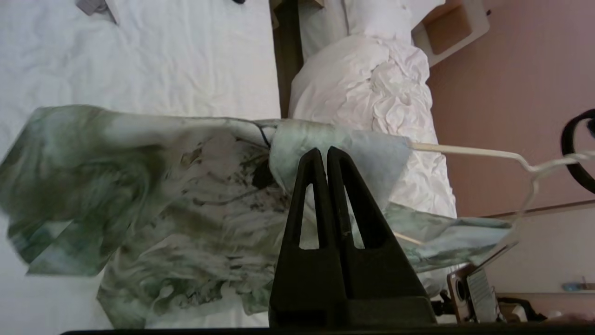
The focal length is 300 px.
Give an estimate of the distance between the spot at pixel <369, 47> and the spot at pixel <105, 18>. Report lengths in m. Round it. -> about 1.1 m
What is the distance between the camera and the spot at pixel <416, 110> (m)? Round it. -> about 1.5 m
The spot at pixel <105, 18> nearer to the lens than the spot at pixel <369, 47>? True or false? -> true
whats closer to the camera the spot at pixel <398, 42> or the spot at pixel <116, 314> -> the spot at pixel <116, 314>
